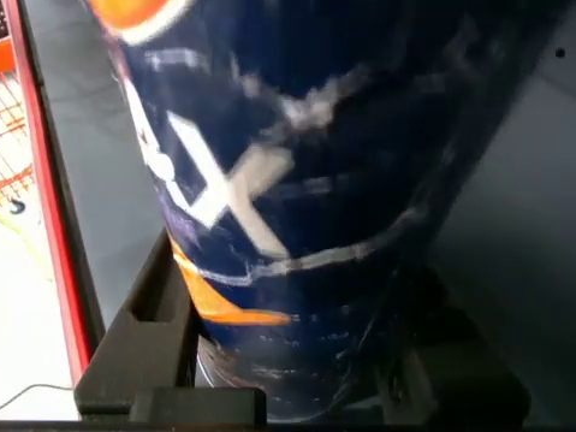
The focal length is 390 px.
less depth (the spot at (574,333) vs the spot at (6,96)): The spot at (574,333)
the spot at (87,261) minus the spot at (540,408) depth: 1.3 inches
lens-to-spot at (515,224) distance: 8.1 inches
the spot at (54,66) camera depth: 11.6 inches
